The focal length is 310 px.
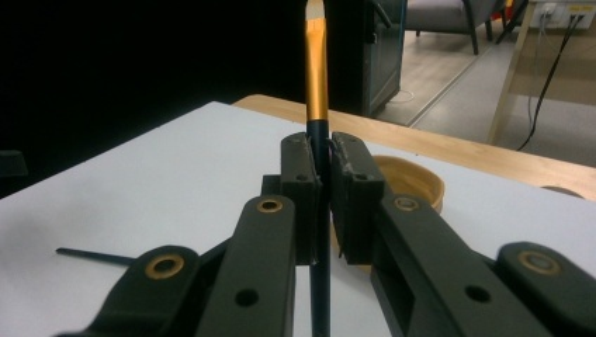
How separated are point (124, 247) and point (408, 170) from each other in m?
0.279

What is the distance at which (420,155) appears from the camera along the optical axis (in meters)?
0.421

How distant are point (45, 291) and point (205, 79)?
1166 mm

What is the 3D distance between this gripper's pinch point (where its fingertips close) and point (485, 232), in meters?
0.237

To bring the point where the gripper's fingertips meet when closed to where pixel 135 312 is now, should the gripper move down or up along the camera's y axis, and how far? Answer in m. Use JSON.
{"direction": "down", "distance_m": 0.017}

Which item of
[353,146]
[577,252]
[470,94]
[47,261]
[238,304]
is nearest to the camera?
[238,304]

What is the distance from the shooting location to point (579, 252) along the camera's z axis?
250 millimetres

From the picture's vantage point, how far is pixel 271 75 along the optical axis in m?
1.512

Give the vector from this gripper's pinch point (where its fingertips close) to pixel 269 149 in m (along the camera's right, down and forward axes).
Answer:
(-0.049, -0.033, 0.320)

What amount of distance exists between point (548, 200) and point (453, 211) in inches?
3.75

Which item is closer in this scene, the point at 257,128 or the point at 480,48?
the point at 257,128

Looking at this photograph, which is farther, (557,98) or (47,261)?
(557,98)

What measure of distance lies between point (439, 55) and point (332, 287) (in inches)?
126.37

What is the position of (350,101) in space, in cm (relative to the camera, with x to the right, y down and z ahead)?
(27.7, -34.7, 159.4)

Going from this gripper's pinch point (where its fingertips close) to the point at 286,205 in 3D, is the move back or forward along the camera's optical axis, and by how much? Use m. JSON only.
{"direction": "back", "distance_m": 0.038}

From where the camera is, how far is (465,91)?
2165mm

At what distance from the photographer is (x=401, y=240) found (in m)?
0.063

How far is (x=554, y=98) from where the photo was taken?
1.203m

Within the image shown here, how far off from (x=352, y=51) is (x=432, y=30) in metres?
1.924

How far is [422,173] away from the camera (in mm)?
241

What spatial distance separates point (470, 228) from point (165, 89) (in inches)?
45.88

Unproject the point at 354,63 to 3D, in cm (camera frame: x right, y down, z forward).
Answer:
(27.9, -50.8, 148.4)

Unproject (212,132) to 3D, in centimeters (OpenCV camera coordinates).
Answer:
(-13.6, -5.7, 49.0)

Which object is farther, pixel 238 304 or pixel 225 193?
pixel 225 193

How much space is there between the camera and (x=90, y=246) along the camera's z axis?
12.19 inches

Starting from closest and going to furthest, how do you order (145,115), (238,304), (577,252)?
(238,304), (577,252), (145,115)

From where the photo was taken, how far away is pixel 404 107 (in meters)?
2.077
